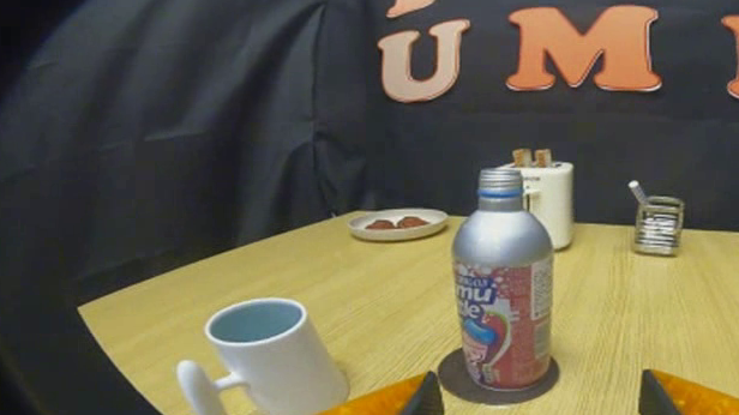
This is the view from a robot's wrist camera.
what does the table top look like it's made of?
Light wood or wood-look laminate

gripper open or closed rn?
It's open, with a wide gap between the two fingertips.

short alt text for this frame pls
Wrist camera view of tabletop with drinks and toaster

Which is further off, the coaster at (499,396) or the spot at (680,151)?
The spot at (680,151)

